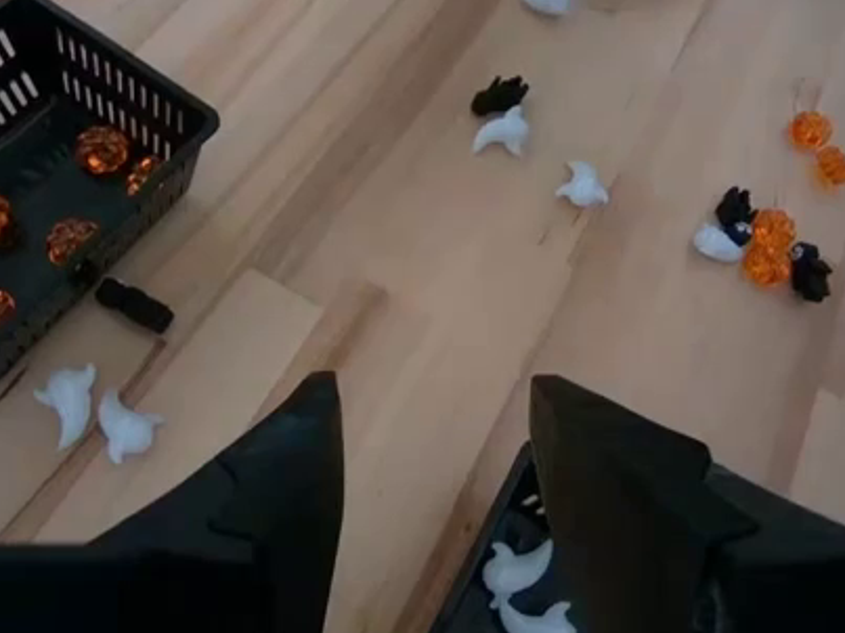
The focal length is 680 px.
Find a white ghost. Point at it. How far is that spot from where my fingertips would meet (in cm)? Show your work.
Where the fingertips would meet: pixel (453, 412), depth ~ 11.0 cm
White ghost: pixel (126, 426), depth ~ 27.5 cm
Ahead = object depth - fingertip depth = 27.5 - 11.0 = 16.5 cm
Right of the fingertips ~ -11.7 cm
Down from the fingertips ~ 3.5 cm
Total distance = sqrt(ahead**2 + right**2 + down**2) = sqrt(16.5**2 + (-11.7)**2 + 3.5**2) = 20.5 cm
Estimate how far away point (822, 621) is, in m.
0.047
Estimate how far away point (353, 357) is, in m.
0.311
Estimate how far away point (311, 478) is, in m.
0.075
